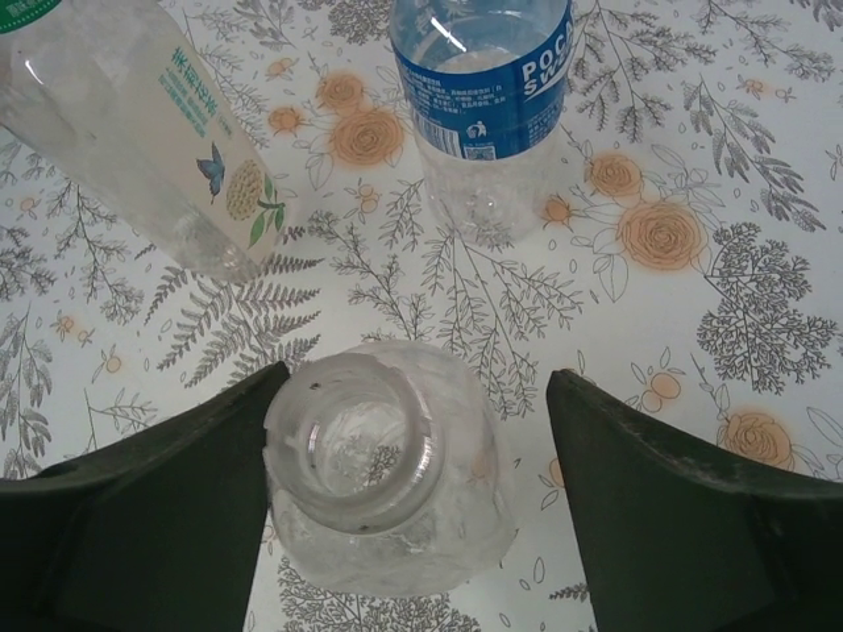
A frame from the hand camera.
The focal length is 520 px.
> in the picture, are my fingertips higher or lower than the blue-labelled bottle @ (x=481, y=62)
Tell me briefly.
The fingertips are lower in the picture.
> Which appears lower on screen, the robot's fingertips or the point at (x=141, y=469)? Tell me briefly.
The point at (x=141, y=469) is lower in the photo.
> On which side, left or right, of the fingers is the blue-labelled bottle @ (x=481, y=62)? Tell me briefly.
Easy: right.
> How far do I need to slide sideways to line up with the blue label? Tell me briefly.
Roughly 2.5 centimetres right for the blue label.
